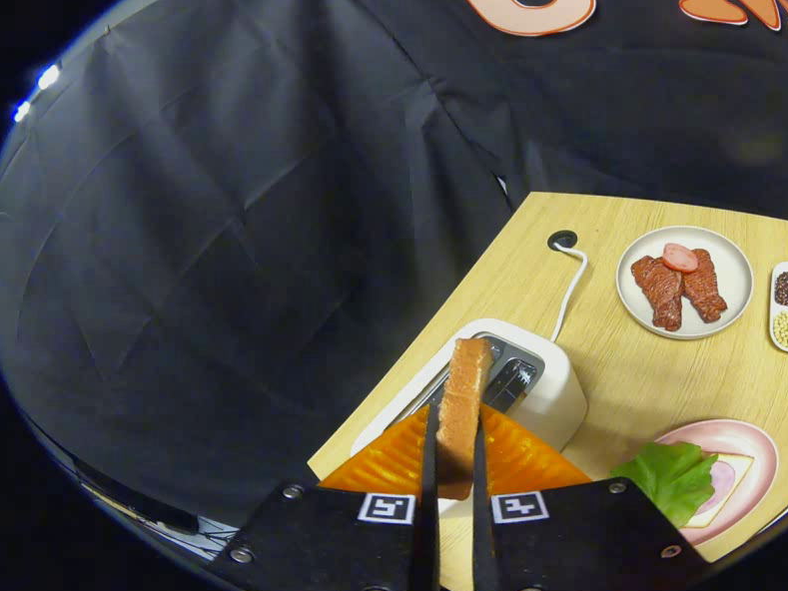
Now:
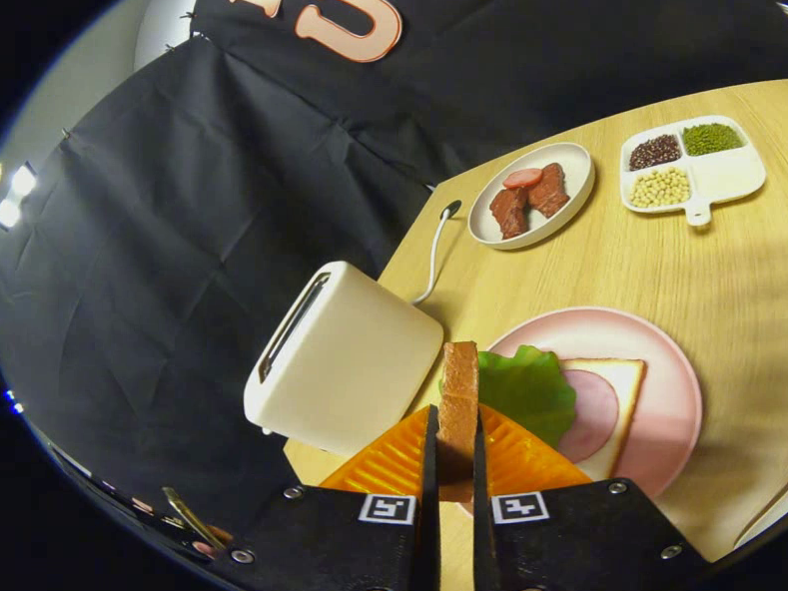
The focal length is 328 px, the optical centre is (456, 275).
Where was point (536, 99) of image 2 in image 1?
[676, 152]
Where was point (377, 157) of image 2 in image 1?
[459, 133]
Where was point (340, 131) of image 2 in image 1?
[427, 91]
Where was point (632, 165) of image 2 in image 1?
[777, 295]
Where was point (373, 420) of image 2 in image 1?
hidden
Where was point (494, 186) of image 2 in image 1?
[639, 248]
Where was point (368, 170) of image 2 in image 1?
[441, 143]
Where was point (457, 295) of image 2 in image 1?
[593, 361]
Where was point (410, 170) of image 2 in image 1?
[490, 158]
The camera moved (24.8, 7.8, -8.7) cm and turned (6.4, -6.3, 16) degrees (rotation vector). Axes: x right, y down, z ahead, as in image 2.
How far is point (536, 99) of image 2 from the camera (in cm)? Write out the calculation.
In image 1: (676, 152)
Lens distortion: too large to triangulate
Depth ≈ 59.9 cm
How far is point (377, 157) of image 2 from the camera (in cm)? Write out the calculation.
In image 1: (459, 133)
Lens distortion: too large to triangulate
Depth ≈ 104.4 cm
